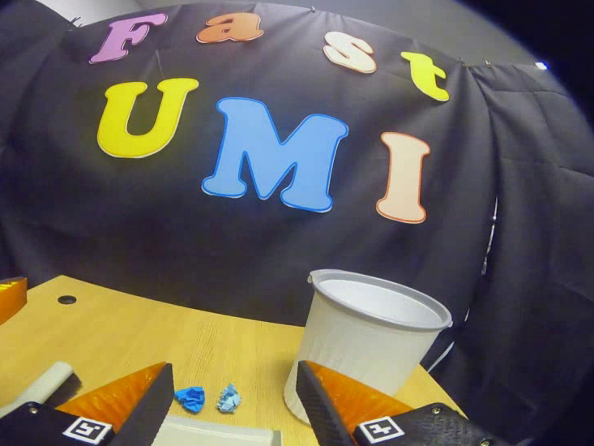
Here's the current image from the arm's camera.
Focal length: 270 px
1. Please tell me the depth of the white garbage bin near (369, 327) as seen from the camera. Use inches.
Somewhere near 10 inches.
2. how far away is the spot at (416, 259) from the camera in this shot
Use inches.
Roughly 27 inches.
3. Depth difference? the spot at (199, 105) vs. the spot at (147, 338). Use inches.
The spot at (199, 105) is farther by 6 inches.
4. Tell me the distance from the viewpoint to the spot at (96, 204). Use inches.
About 21 inches from the camera.
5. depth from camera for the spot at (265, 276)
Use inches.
Roughly 25 inches.
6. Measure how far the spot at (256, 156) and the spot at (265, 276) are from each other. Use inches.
Close to 13 inches.
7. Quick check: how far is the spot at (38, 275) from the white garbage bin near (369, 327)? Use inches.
It comes to 36 inches.
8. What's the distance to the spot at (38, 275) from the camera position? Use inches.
Looks like 19 inches.
